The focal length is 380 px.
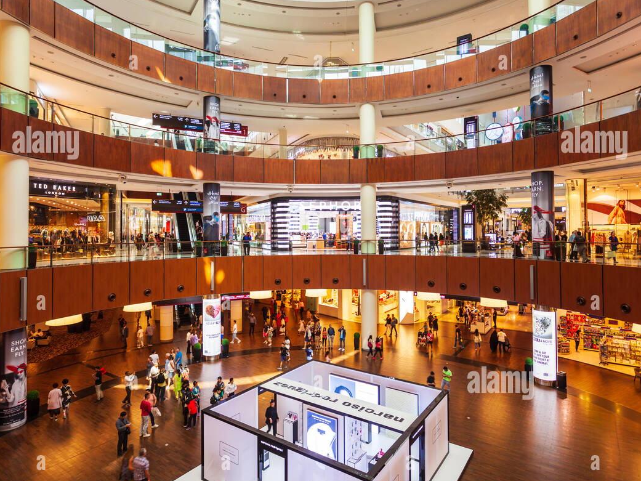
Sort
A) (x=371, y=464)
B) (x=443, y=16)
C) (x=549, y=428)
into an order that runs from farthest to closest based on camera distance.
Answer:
(x=443, y=16), (x=549, y=428), (x=371, y=464)

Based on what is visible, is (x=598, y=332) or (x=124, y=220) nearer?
(x=598, y=332)

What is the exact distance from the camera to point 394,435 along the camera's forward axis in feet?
38.2

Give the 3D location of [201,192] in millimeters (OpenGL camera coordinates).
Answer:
(-6872, 2750, -22299)

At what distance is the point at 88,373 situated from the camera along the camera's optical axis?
690 inches

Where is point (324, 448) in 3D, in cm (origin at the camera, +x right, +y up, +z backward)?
(10, -603, -1095)

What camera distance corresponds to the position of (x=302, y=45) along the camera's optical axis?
1069 inches

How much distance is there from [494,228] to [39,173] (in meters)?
33.1

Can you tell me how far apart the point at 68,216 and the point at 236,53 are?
1564 centimetres

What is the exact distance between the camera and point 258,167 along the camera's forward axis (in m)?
20.4

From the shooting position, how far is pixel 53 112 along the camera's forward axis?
45.5ft

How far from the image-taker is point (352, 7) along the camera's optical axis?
23.1 m

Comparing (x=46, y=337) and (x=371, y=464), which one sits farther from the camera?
(x=46, y=337)

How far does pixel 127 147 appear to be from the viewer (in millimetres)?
16593

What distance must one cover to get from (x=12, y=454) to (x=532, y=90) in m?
22.6

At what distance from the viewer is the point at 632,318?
11.7 meters

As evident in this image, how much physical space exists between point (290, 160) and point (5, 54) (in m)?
12.0

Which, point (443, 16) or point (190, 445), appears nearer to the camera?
point (190, 445)

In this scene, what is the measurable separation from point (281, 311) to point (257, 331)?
6.76 feet

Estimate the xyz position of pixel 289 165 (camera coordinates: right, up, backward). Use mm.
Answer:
(-1663, 3980, -20812)

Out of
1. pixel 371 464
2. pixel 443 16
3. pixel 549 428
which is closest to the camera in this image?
pixel 371 464

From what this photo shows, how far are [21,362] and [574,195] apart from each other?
26872 millimetres

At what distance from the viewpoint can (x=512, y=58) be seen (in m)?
17.0
